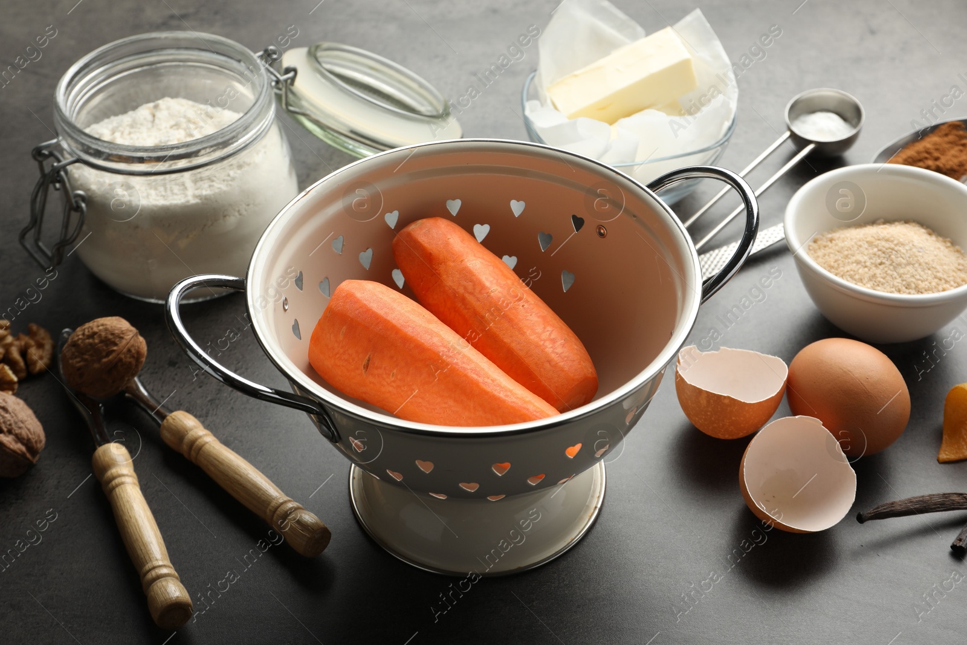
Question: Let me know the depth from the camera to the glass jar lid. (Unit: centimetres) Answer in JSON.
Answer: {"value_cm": 61.6}

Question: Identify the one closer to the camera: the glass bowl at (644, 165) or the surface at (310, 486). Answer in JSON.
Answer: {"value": "surface at (310, 486)"}

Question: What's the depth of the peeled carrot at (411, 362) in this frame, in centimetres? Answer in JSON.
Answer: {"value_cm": 46.4}

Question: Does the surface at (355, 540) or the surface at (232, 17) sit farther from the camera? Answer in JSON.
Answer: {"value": "surface at (232, 17)"}

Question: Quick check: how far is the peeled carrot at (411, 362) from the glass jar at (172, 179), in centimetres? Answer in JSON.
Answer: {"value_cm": 18.0}

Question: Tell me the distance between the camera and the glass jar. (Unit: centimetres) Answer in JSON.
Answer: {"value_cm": 55.6}

